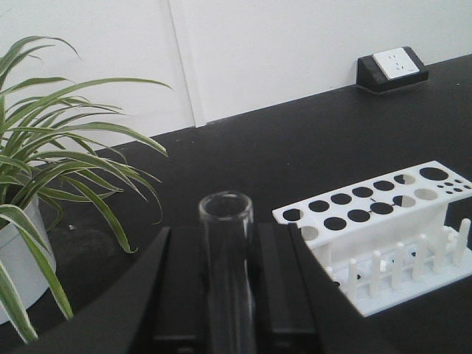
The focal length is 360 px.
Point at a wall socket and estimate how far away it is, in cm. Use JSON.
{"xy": [395, 63], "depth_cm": 91.8}
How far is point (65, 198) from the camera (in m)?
0.623
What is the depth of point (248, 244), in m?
0.103
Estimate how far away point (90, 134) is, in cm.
81.7
